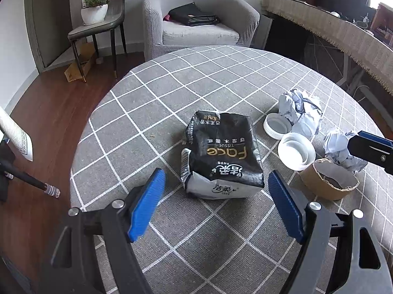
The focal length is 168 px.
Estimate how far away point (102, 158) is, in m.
0.121
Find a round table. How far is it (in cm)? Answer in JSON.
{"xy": [162, 99], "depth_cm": 18.1}
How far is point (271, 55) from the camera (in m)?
0.326
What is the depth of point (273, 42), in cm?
131.5
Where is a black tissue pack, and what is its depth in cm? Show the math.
Position in the image: (222, 156)
Edge pixels: (181, 154), (259, 154)
Apparent size = 259 - 181 = 78 px
Actual size ≈ 5.9 cm
Depth = focal length · actual size / apparent size = 168 · 5.9 / 78 = 12.7 cm
